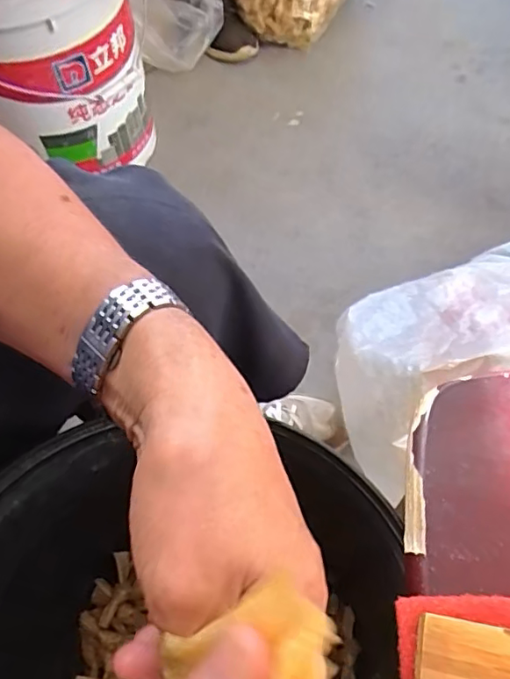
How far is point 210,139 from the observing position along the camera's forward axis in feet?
3.418

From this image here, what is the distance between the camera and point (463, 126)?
1.084 meters

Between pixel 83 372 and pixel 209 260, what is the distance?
0.471 ft

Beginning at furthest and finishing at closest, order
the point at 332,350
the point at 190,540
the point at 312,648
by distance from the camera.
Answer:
1. the point at 332,350
2. the point at 190,540
3. the point at 312,648

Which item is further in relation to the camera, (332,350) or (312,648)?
(332,350)

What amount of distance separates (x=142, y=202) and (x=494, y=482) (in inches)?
9.95

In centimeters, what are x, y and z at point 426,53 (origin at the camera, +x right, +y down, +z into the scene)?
(35.0, -56.5, 119.9)

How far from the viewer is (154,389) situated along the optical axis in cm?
19.9

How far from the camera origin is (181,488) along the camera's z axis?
0.174 m

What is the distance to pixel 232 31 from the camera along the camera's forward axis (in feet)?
3.819

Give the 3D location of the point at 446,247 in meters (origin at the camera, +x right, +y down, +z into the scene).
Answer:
(0.326, -0.146, 0.960)

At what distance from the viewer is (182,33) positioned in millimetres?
1082

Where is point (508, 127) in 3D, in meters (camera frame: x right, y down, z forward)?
(0.480, -0.387, 1.092)

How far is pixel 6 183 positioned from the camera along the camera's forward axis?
26.1cm

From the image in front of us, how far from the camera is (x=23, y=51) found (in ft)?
2.512

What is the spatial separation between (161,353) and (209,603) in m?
0.087

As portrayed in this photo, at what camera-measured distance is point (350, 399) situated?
66.8 cm

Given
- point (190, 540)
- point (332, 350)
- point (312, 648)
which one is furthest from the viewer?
point (332, 350)

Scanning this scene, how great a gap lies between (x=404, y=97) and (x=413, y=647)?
105.7 centimetres

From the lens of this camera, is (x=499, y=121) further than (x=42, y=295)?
Yes

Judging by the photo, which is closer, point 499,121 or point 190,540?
point 190,540

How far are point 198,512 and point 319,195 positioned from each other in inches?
36.92

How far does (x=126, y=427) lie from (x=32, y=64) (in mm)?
717
